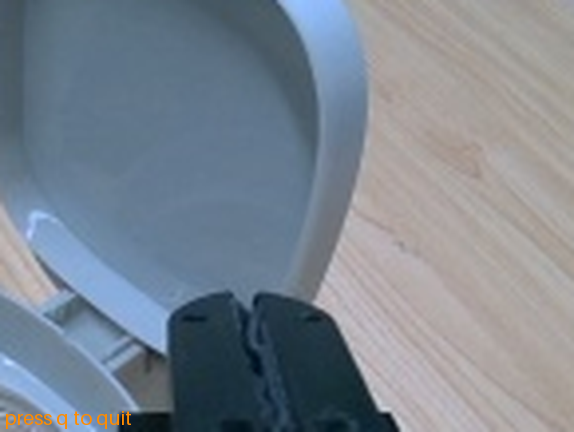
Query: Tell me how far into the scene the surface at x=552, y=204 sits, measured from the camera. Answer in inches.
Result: 16.1
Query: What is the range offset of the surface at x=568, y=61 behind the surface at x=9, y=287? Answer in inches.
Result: 8.1
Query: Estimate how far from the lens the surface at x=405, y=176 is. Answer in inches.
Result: 16.0
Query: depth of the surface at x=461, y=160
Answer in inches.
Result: 16.6
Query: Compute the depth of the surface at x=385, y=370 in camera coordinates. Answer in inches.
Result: 12.3
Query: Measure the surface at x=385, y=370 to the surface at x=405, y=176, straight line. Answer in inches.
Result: 4.7
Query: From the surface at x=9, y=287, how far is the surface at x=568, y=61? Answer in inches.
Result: 13.7
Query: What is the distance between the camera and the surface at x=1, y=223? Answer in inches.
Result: 13.2
